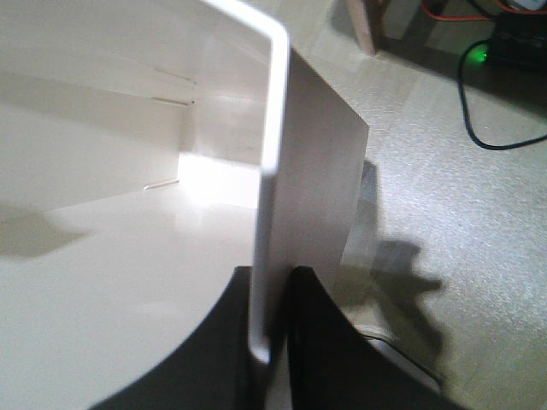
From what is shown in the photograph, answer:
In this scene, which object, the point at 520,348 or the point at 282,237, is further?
the point at 520,348

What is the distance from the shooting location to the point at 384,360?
7.2 centimetres

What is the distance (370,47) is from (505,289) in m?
0.508

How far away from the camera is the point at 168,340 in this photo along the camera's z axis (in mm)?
275

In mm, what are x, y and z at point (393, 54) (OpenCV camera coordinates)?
(242, -268, 834)

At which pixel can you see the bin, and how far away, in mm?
(103,214), 442 mm

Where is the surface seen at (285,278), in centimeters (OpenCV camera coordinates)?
(0.4, 2.3, 10.8)

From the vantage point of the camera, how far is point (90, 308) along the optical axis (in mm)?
287

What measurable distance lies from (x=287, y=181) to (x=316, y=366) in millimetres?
50

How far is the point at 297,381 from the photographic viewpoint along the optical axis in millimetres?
65

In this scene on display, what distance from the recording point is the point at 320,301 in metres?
0.094

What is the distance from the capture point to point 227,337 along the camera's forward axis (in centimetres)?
7.9

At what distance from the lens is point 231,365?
2.76 inches

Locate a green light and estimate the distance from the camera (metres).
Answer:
(474, 55), 0.790 metres

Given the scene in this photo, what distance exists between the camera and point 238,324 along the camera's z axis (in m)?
0.084

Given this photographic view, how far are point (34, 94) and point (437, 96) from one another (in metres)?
0.689

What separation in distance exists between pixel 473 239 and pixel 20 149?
69.9 centimetres

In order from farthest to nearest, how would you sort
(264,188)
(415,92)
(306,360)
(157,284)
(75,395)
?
(415,92) → (157,284) → (75,395) → (264,188) → (306,360)

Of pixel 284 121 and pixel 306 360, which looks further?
pixel 284 121
